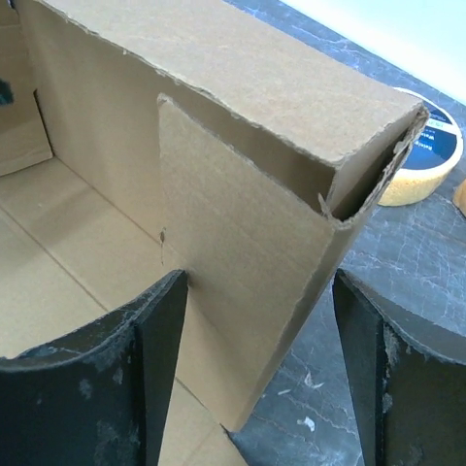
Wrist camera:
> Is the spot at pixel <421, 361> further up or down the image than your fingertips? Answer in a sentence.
In the image, the spot at pixel <421, 361> appears further down.
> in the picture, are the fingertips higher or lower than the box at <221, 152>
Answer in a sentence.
In the picture, the fingertips appear lower than the box at <221, 152>.
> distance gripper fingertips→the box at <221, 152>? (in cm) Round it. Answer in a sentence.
From the fingertips, the distance to the box at <221, 152> comes to 6cm.
